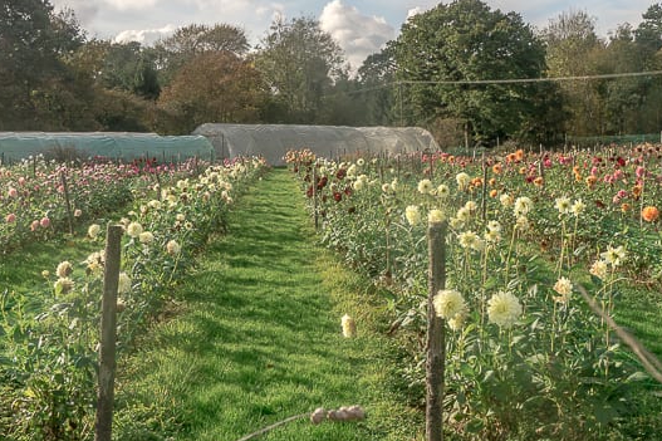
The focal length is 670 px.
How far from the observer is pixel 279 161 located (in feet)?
104

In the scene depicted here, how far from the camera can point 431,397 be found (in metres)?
3.40

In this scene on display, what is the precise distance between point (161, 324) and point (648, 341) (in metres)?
3.99

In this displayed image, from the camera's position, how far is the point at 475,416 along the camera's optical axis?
3612 millimetres

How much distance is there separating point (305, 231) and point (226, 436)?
706cm

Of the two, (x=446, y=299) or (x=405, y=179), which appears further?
(x=405, y=179)

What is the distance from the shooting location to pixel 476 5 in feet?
130

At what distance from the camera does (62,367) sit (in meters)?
3.69

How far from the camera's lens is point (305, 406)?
163 inches

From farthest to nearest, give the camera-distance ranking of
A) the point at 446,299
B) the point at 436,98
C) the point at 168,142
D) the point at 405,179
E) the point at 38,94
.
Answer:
the point at 436,98 → the point at 38,94 → the point at 168,142 → the point at 405,179 → the point at 446,299

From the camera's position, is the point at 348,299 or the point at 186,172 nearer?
the point at 348,299

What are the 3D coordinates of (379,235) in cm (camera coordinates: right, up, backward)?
(55, -17, -741)

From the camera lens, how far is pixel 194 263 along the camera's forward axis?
7.83 m

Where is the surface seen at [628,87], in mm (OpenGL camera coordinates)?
(19110, 8543, -42719)

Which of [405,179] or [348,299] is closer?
[348,299]

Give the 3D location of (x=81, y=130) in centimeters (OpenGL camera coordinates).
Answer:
(-1336, 484, -3590)

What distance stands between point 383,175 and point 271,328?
18.5 ft

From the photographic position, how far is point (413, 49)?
42228mm

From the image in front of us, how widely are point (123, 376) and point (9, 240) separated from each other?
488cm

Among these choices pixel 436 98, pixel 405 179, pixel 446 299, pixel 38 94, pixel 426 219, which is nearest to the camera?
pixel 446 299

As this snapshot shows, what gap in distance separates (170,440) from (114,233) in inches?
47.4

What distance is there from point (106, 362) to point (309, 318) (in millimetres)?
2782

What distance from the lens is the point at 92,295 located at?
13.8 feet
